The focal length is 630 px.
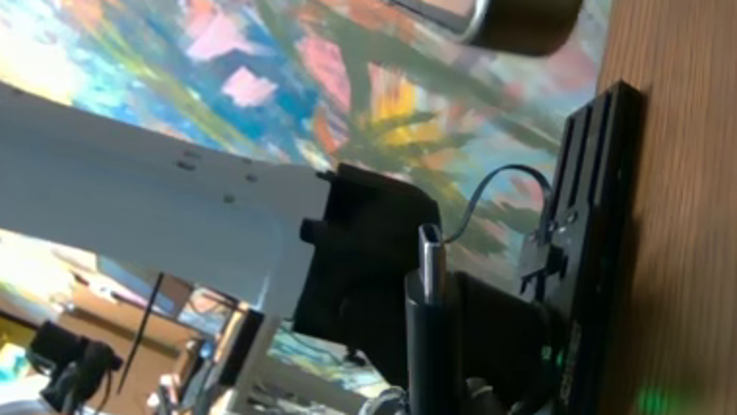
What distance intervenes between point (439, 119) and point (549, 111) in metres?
0.209

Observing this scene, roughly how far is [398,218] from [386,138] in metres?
0.951

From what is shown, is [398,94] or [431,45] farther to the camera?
[398,94]

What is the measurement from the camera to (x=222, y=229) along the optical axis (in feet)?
0.919

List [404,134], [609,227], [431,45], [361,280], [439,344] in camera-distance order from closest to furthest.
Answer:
[439,344] → [361,280] → [609,227] → [431,45] → [404,134]

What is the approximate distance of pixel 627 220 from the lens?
0.370m

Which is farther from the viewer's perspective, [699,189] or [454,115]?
[454,115]

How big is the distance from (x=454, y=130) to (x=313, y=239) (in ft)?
2.948

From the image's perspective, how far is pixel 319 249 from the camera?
11.15 inches

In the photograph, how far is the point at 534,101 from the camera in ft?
3.312

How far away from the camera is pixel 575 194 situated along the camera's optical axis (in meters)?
0.407

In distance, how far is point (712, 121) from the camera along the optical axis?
0.338 m

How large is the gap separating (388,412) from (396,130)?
1143 mm

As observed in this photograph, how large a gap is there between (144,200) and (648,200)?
0.899ft

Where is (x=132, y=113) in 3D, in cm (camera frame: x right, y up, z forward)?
(-55.6, 22.4, 154.0)

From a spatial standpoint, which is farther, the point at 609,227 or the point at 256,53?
the point at 256,53

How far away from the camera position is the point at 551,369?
0.322 m

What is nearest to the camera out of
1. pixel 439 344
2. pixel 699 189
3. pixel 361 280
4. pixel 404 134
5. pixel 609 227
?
pixel 439 344

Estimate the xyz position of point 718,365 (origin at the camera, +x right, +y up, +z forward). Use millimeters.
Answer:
(152, -69, 261)

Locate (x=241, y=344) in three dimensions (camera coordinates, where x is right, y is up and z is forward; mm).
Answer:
(-274, -299, 1402)

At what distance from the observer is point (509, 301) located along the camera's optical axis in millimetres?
334

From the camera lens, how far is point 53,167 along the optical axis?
0.271 m

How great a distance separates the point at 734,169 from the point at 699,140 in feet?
0.135
